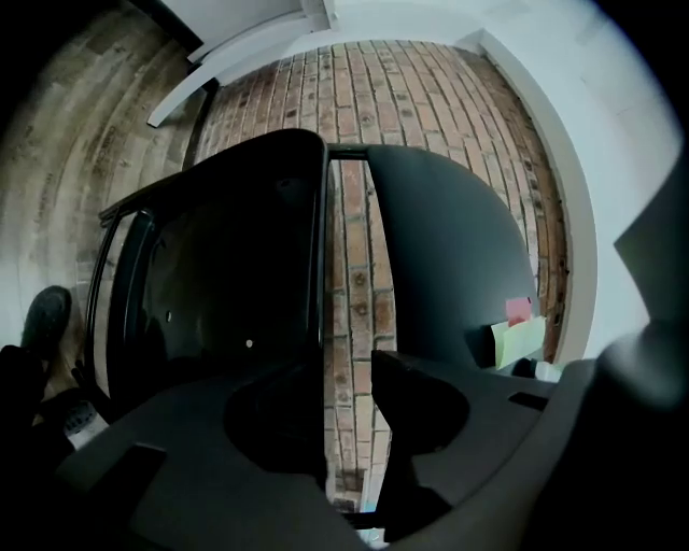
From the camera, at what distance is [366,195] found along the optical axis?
14.50 inches

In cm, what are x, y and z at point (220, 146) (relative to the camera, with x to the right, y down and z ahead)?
(-45.9, -47.2, 43.5)

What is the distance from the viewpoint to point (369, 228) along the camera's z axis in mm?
372

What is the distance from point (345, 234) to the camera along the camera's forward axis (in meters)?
0.382

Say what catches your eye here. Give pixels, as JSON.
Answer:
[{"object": "chair", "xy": [236, 279]}]

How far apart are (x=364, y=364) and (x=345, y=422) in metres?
0.243

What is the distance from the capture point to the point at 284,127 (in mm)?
391

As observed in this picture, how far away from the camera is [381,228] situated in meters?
0.367

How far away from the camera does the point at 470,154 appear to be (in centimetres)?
31.8

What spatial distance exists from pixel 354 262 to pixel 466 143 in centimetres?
46.7

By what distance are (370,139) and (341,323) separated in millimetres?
485

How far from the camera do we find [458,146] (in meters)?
0.323

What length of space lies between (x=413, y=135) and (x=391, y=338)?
0.537 metres

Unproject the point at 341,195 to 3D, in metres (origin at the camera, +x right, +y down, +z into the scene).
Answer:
(-0.001, -0.188, 0.378)

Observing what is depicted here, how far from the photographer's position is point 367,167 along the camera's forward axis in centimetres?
36.4
